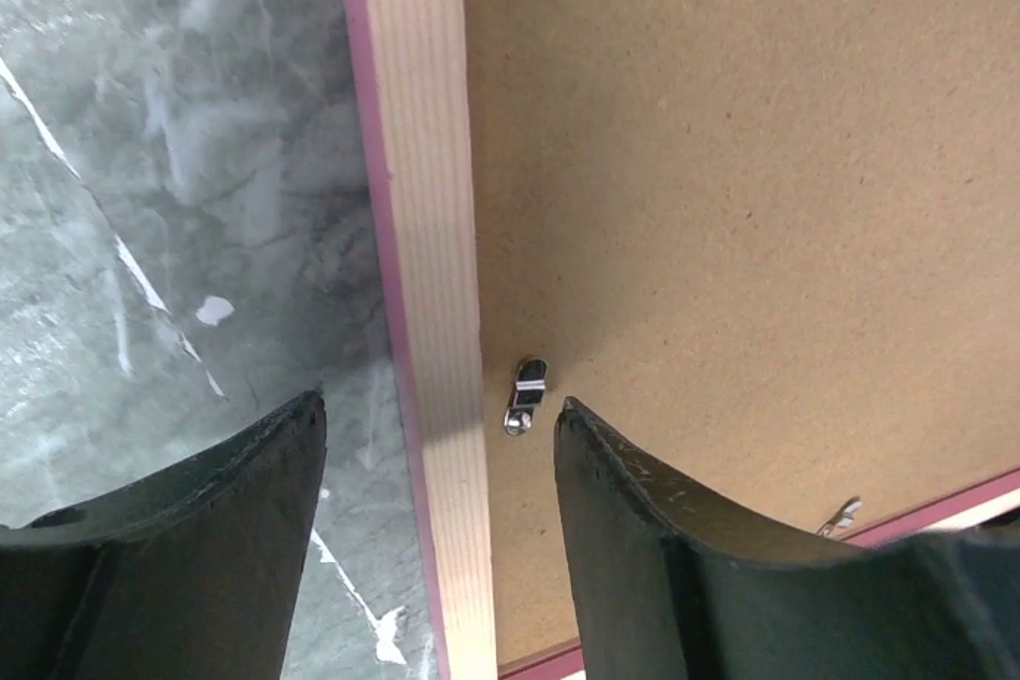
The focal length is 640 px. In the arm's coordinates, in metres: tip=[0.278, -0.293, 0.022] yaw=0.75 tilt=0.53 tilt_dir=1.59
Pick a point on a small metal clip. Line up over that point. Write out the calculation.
Small metal clip: pixel (529, 374)
Spot straight below the gripper: (438, 405)
Error right in the picture: about 0.023 m
Error up in the picture: about 0.004 m
Picture right, in the arm's axes = (cos(yaw), sin(yaw)) = (cos(0.75), sin(0.75)) = (0.732, 0.682)
Picture up, in the arm's axes = (-sin(yaw), cos(yaw)) = (-0.682, 0.732)
Move = error right * picture right + error up * picture up = 0.023 * (0.732, 0.682) + 0.004 * (-0.682, 0.732) = (0.014, 0.019) m
Goal = tip + move = (0.278, -0.293) + (0.014, 0.019) = (0.292, -0.274) m
Distance to move = sqrt(0.014^2 + 0.019^2) = 0.024 m
Lined up before the move (within 0.02 m)? 0.024 >= 0.02, so no
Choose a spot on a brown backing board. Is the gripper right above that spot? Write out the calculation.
Brown backing board: pixel (785, 149)
Spot straight below the gripper: (438, 405)
Error right in the picture: about 0.084 m
Error up in the picture: about 0.054 m
Picture right, in the arm's axes = (cos(yaw), sin(yaw)) = (cos(0.75), sin(0.75)) = (0.732, 0.682)
Picture up, in the arm's axes = (-sin(yaw), cos(yaw)) = (-0.682, 0.732)
Move = error right * picture right + error up * picture up = 0.084 * (0.732, 0.682) + 0.054 * (-0.682, 0.732) = (0.025, 0.097) m
Goal = tip + move = (0.278, -0.293) + (0.025, 0.097) = (0.303, -0.196) m
Distance to move = sqrt(0.025^2 + 0.097^2) = 0.100 m
Lined up (within 0.02 m)? 0.100 >= 0.02, so no
